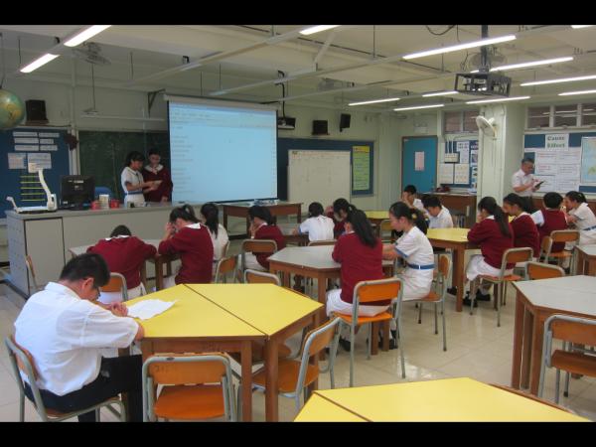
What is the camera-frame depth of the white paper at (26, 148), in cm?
710.9
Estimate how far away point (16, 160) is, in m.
7.035
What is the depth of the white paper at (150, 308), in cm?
266.2
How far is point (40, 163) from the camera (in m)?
7.242
